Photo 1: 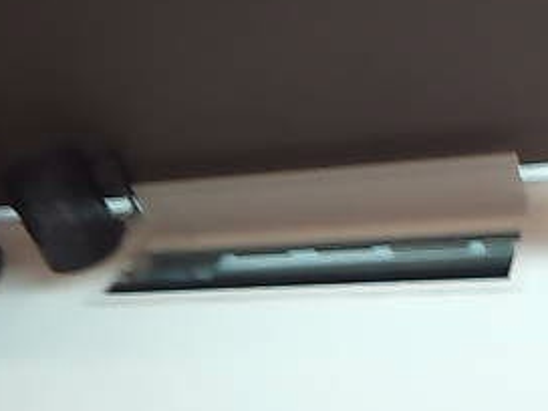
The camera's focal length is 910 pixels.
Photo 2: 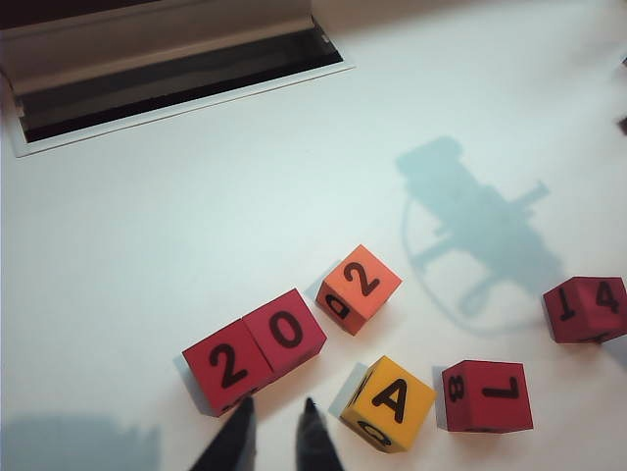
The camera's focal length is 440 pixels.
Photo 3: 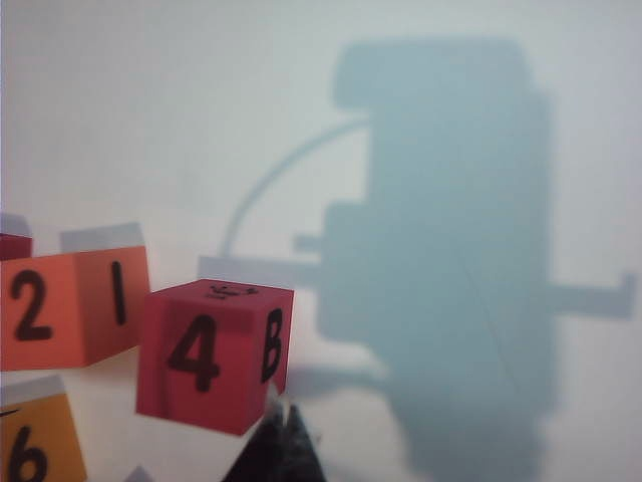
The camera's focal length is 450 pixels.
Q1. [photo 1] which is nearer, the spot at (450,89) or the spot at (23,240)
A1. spot at (450,89)

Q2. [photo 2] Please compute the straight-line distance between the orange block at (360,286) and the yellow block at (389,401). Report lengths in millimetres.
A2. 95

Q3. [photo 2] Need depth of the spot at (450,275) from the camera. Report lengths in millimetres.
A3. 457

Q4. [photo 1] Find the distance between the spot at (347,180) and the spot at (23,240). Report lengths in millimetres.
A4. 380

